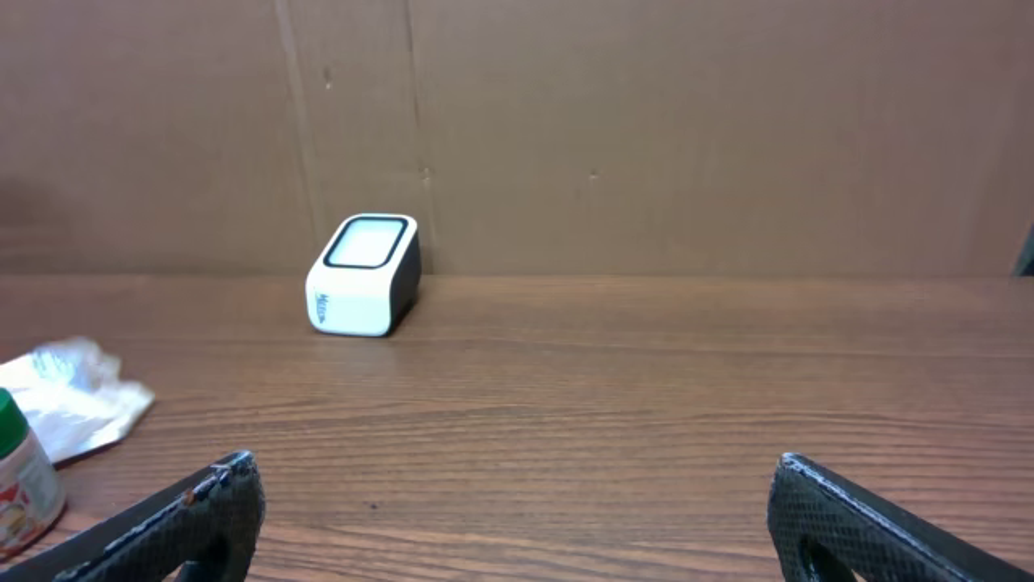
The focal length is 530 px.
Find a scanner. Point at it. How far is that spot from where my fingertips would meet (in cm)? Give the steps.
Where the fingertips would meet: at (511, 481), depth ≈ 9.5 cm
Scanner: at (364, 275), depth ≈ 50.0 cm
Ahead = object depth − fingertip depth = 50.0 − 9.5 = 40.5 cm
Right of the fingertips ≈ -14.1 cm
Down from the fingertips ≈ -4.7 cm
Total distance = √(ahead² + right² + down²) = √(40.5² + (-14.1)² + (-4.7)²) = 43.1 cm
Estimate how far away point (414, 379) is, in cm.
44.4
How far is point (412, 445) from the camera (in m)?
0.370
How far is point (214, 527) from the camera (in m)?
0.081
